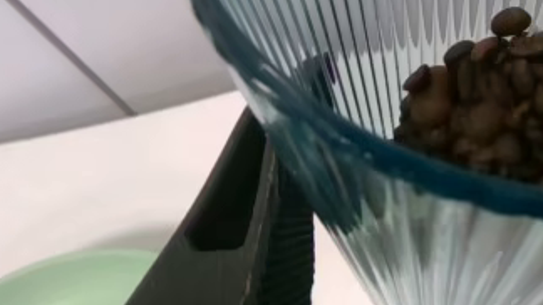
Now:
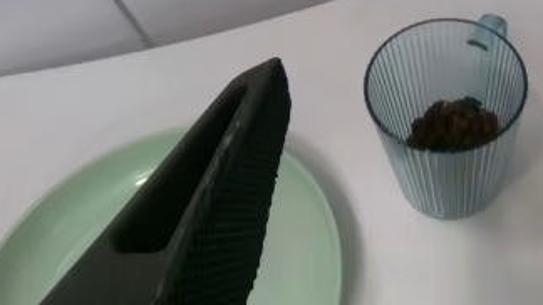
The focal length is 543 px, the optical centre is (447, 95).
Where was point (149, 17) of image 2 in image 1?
[121, 78]
